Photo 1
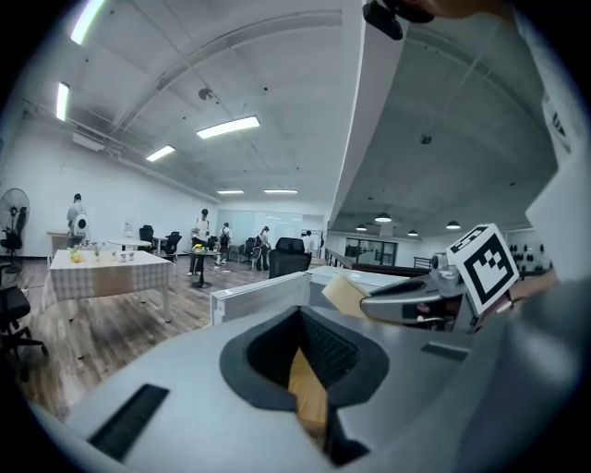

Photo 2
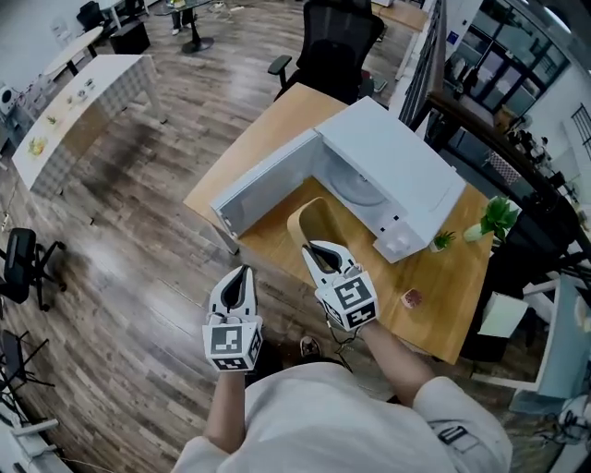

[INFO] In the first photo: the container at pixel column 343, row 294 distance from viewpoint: 0.20 metres
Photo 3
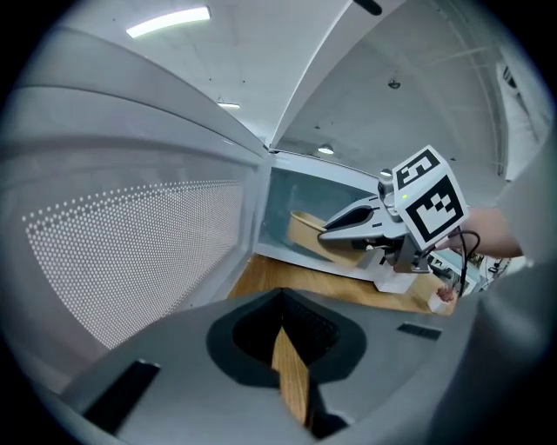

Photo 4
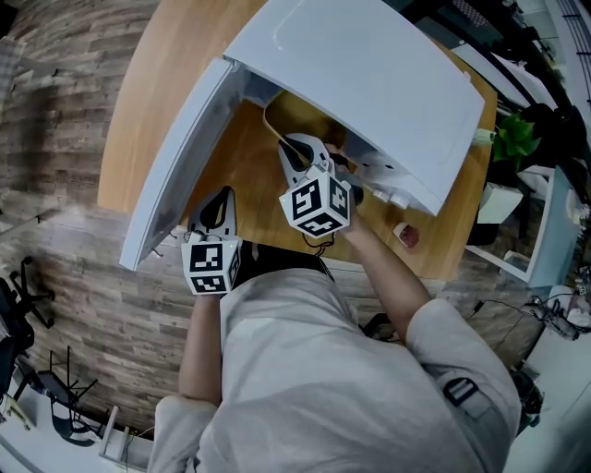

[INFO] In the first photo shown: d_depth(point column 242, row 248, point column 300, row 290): 5.04 metres
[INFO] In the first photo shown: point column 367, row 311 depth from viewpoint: 0.16 metres
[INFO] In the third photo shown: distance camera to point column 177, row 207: 0.08 metres
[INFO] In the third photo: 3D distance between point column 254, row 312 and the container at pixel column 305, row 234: 0.16 metres
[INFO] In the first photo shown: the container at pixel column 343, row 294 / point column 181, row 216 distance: 5.99 metres
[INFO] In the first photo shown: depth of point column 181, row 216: 4.24 metres
